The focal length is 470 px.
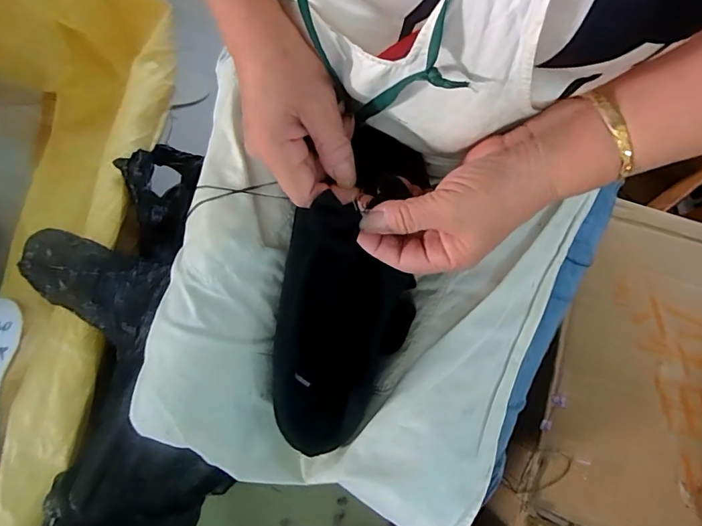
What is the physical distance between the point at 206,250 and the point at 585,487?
1.429ft

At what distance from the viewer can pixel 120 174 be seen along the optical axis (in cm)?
57.5

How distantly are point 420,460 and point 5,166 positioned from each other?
0.97 meters

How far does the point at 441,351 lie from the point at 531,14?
0.24 m

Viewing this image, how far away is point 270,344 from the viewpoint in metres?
0.37

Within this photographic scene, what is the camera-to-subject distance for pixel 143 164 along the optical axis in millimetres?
569

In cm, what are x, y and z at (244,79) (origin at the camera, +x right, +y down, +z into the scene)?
(-7.1, -12.1, 31.1)

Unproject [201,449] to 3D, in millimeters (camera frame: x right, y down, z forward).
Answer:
(-116, 144, 363)

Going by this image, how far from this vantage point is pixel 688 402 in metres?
0.47

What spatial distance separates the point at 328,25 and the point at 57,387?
1.607 ft

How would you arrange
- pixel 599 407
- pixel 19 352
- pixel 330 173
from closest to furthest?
1. pixel 330 173
2. pixel 599 407
3. pixel 19 352

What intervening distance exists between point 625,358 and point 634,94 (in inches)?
13.19

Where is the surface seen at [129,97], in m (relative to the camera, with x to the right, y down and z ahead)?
(-0.286, -0.214, 0.608)

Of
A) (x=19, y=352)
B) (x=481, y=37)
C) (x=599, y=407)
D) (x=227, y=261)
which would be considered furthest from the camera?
(x=19, y=352)

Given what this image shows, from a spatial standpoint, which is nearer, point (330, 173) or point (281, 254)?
point (330, 173)

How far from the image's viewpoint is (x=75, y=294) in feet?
1.71

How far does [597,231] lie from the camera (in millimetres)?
404

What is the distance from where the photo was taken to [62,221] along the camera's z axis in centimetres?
69.8

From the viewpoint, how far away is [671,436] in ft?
1.53

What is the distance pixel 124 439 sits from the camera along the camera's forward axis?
431 millimetres

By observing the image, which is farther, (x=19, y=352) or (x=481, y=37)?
(x=19, y=352)

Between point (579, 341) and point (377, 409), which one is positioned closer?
point (377, 409)

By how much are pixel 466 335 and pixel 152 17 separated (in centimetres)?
60.3
